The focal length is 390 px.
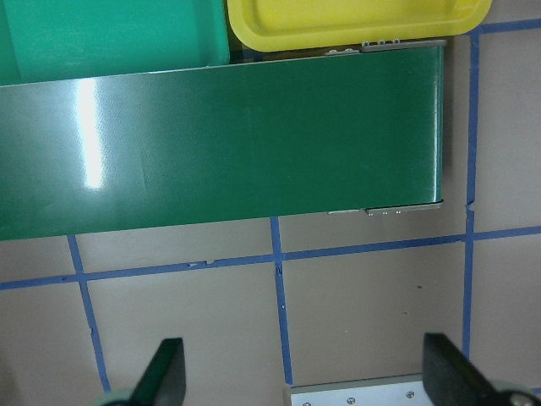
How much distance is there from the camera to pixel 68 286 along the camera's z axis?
492 mm

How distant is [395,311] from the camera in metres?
0.510

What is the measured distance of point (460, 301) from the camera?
508 mm

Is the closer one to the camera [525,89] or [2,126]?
[2,126]

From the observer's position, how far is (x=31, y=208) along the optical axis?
39.3 centimetres

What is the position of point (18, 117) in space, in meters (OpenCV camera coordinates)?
(-0.241, -0.082, 0.372)

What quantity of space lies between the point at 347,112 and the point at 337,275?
0.215 meters

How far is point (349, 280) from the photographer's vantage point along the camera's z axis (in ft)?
1.632

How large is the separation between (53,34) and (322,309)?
44.3 centimetres

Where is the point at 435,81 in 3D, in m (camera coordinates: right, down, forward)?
(0.154, -0.114, 0.370)

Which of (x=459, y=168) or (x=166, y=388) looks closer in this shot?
(x=166, y=388)

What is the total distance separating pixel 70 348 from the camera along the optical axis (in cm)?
51.4

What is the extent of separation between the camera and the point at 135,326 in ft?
1.667

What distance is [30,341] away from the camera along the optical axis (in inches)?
20.11

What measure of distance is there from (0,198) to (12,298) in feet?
0.563

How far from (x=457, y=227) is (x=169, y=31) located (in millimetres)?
403

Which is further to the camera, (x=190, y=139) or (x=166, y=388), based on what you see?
(x=190, y=139)

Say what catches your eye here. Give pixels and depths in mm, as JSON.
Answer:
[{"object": "smooth dark-green conveyor belt", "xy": [220, 144], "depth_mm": 380}]
